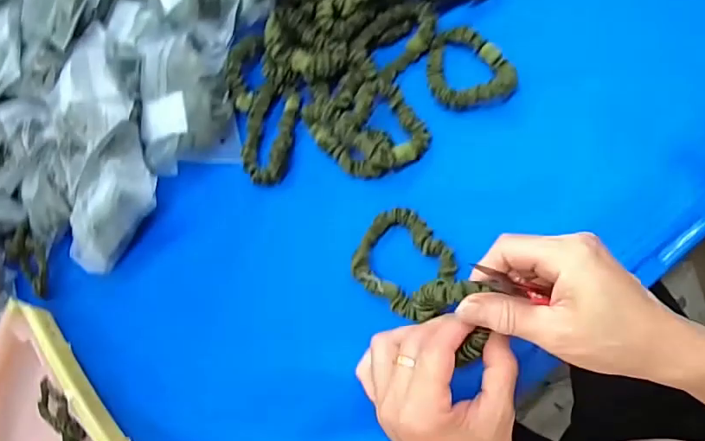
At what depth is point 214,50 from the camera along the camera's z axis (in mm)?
428

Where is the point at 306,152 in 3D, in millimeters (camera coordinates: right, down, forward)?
(-37, -52, 416)

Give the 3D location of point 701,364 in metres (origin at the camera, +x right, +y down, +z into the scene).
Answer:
(0.181, 0.081, 0.232)

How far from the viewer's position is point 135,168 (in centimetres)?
42.4

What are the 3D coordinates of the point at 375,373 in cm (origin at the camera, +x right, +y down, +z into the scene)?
(1.0, 9.0, 30.6)

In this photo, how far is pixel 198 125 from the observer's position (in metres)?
0.429

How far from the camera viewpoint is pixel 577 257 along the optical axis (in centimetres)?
25.4

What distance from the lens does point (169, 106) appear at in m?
0.434

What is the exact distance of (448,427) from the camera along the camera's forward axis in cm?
26.1

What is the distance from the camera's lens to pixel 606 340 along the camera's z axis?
243 mm

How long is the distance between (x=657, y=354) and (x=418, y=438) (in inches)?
5.28

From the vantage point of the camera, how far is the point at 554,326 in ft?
0.840

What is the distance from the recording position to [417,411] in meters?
0.264
